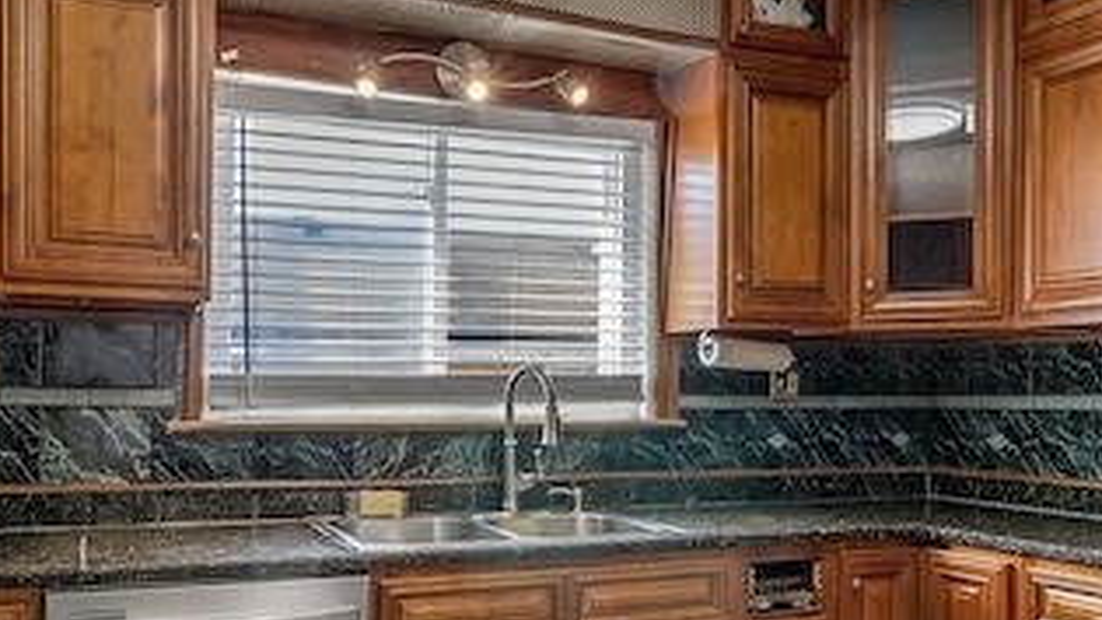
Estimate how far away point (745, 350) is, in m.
3.145
